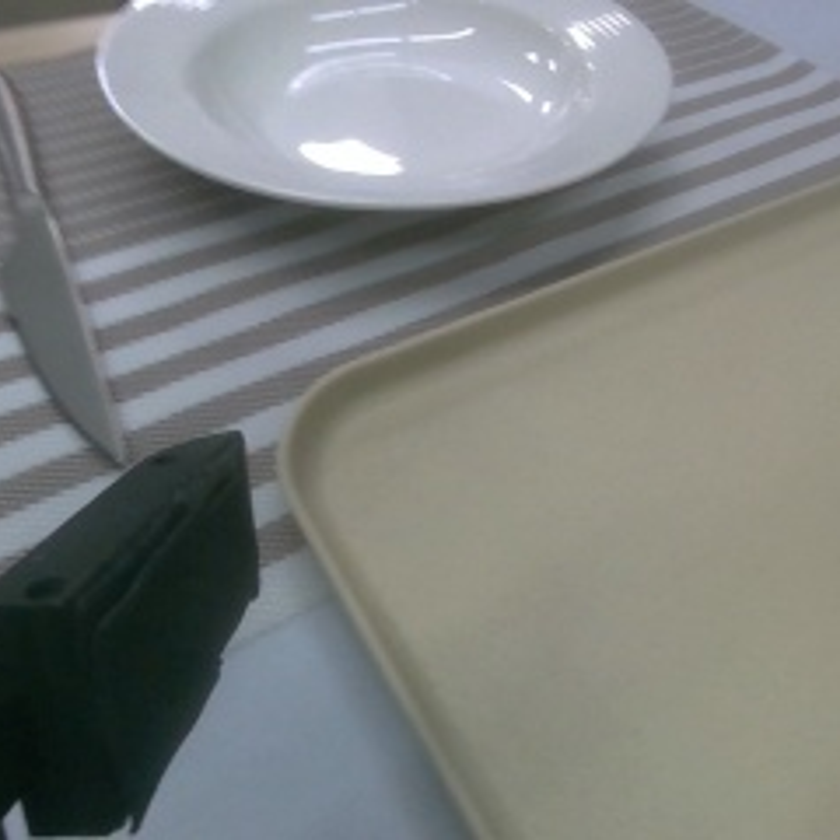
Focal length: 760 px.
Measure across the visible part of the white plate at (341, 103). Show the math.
Physical span ≈ 18.8 cm
Edge pixels: (113, 105), (666, 105)
Apparent span = 666 - 113 = 553 px
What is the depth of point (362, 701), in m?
0.16
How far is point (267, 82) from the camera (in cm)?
30.9
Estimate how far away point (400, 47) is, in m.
0.34
